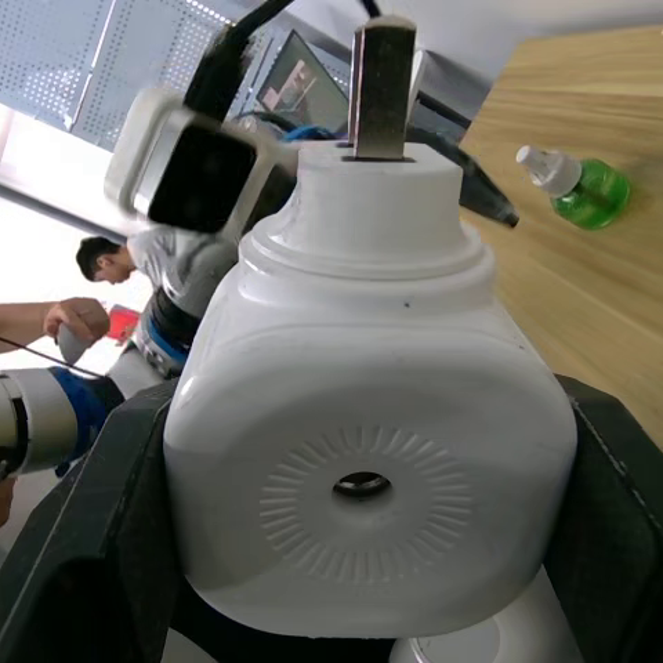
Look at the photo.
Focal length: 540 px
Is the metal prong at pixel (379, 102) or the green bottle at pixel (587, 192) the nearer one? Tell me briefly. Closer: the metal prong
Tell me the width of the green bottle at pixel (587, 192) in the real world. Use centimeters. Tell me briefly. Looks like 3.7 cm.
The metal prong at pixel (379, 102) and the green bottle at pixel (587, 192): distance (centimeters)? Tell me briefly. Best guess: 34.5 cm.
What is the real-world size of the green bottle at pixel (587, 192) at its longest (centimeters)? Tell me briefly. 8.1 cm.
